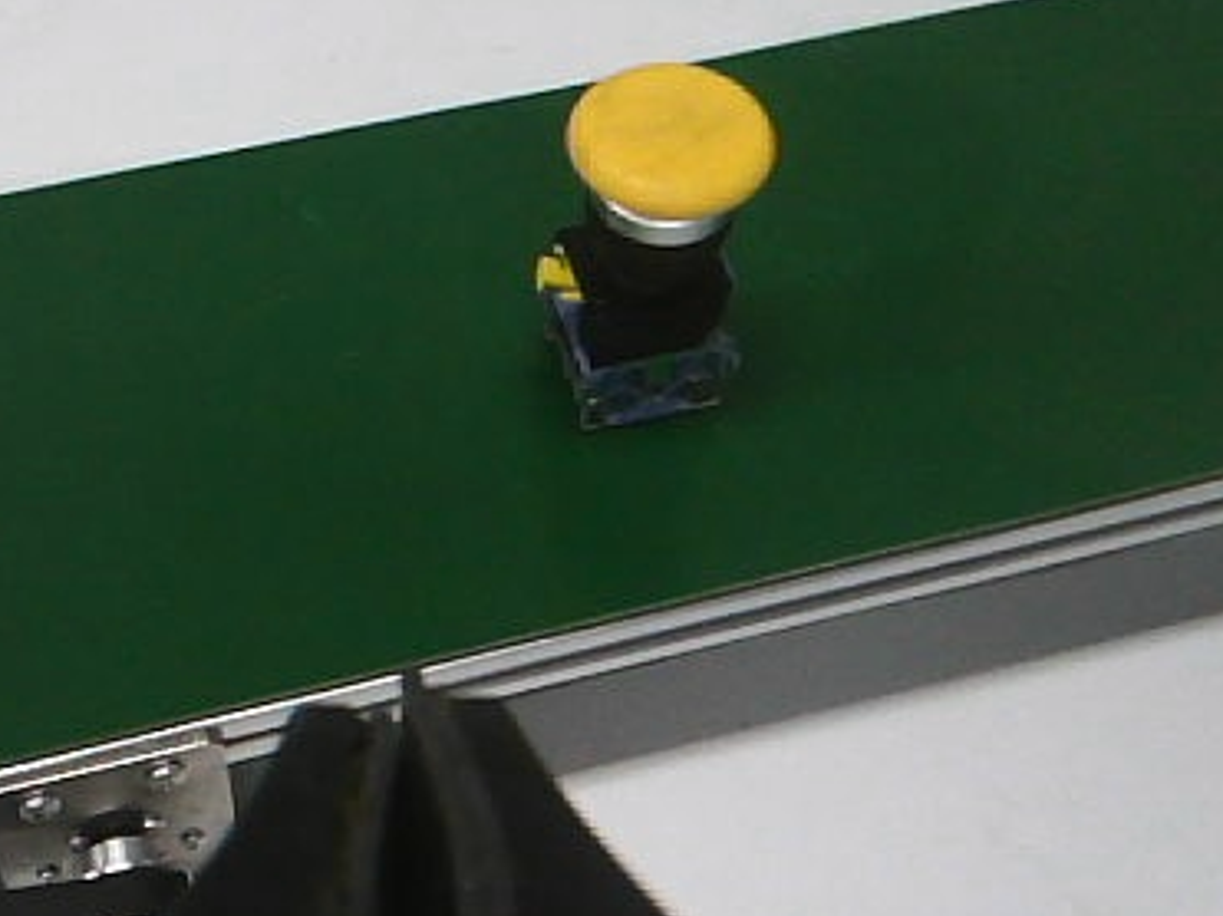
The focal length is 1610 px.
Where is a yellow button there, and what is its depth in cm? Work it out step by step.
Pixel: (667, 140)
Opposite edges: (568, 141), (776, 141)
Size in the image = 776 - 568 = 208 px
Real size: about 3.7 cm
Depth = focal length * real size / size in the image = 1610 * 3.7 / 208 = 28.6 cm
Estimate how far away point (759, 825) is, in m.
0.371
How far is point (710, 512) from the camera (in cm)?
34.0
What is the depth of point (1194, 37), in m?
0.419
